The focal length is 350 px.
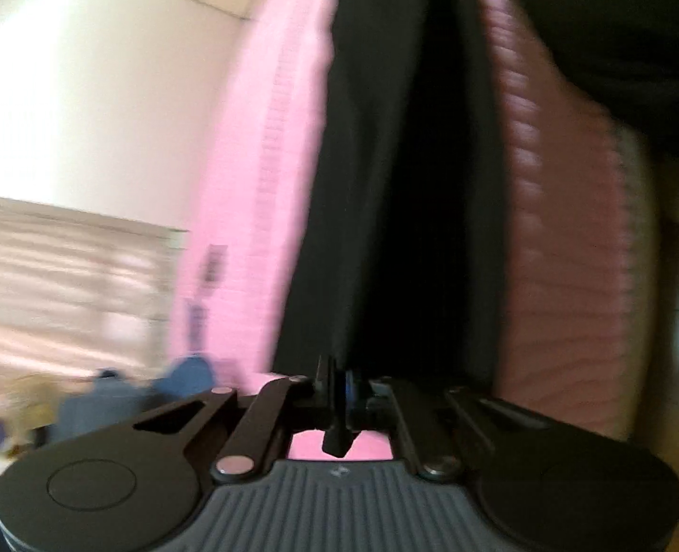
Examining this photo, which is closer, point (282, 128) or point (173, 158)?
point (282, 128)

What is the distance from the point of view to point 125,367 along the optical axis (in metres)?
1.790

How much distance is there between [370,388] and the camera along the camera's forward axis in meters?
0.106

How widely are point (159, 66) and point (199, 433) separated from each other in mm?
1726

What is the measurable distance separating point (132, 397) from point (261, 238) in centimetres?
27.3

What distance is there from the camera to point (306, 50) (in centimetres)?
46.3

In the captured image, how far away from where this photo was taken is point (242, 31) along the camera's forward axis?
4.724ft

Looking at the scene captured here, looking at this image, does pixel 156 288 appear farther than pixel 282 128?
Yes

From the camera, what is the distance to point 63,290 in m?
1.592

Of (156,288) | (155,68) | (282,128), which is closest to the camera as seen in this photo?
(282,128)

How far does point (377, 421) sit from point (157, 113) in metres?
1.608

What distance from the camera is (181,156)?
134.3 centimetres

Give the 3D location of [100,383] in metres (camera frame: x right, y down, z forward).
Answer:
(-0.324, 0.140, 0.376)

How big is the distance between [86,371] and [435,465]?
7.571 feet

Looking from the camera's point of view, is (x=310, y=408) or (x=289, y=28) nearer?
(x=310, y=408)

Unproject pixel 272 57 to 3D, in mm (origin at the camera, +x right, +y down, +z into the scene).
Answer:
(-153, -499, 675)

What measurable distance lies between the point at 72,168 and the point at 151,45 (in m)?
0.671

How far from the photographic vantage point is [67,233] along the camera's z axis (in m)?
1.565

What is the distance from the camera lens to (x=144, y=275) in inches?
71.45

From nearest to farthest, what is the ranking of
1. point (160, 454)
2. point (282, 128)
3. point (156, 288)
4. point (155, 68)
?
point (160, 454) → point (282, 128) → point (155, 68) → point (156, 288)

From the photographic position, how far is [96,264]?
167.9 cm

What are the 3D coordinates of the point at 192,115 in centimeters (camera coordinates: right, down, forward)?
(-65.3, -71.9, 134.6)

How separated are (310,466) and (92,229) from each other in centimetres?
214.5
